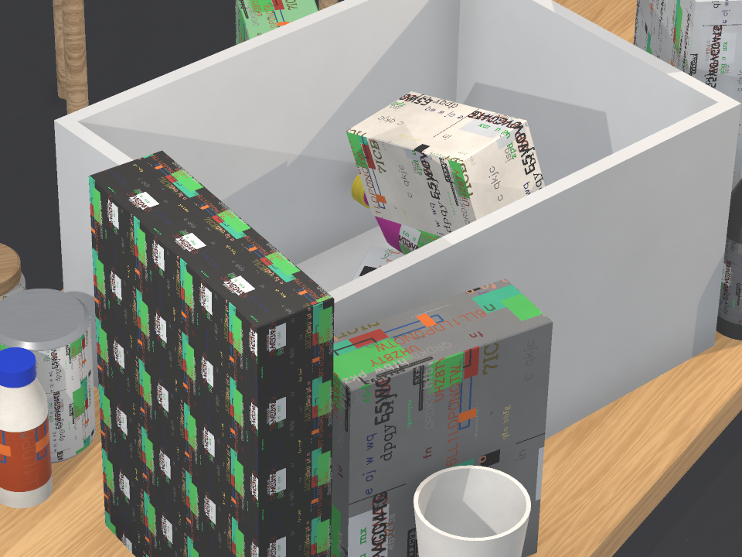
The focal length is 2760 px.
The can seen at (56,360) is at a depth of one hundred ninety-six centimetres.
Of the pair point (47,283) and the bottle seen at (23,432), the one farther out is point (47,283).
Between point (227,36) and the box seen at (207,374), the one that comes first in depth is the box seen at (207,374).
